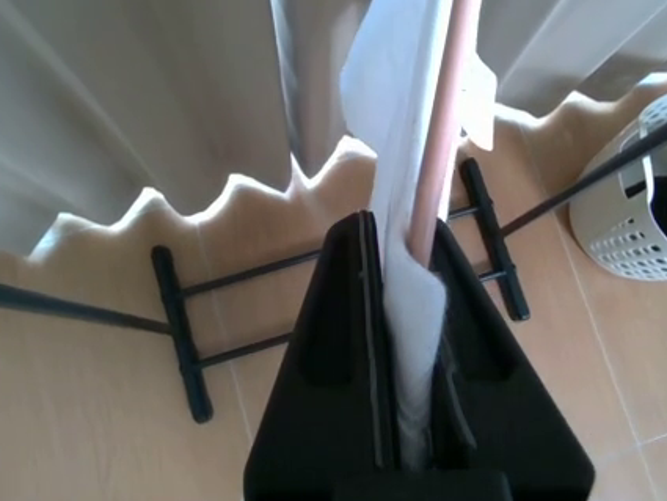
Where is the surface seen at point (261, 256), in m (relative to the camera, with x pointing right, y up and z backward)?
(-0.169, -0.015, -1.206)

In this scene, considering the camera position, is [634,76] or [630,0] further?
[634,76]

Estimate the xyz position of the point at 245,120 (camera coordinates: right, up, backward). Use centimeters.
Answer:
(-15.5, 23.1, -91.1)

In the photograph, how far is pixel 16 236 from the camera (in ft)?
3.528

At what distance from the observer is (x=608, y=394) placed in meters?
1.152

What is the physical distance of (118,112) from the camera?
0.750 m

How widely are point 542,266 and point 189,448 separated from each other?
909 millimetres

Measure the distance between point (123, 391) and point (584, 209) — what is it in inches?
43.68

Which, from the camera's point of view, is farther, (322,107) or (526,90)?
(526,90)

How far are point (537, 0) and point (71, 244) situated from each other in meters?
1.083

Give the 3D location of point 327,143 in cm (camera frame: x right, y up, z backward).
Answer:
(-1.3, 23.1, -110.6)

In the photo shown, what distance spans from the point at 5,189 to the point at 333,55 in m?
0.626

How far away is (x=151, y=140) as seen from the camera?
859 mm

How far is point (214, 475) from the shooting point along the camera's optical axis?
1100 millimetres

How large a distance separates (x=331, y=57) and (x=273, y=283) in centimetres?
56.3

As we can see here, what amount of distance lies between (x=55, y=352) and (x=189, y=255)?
0.363 meters

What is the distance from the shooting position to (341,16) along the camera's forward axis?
28.44 inches

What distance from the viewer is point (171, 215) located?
1.221m

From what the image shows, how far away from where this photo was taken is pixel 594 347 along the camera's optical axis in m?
1.174

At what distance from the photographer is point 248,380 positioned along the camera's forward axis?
1.146 meters
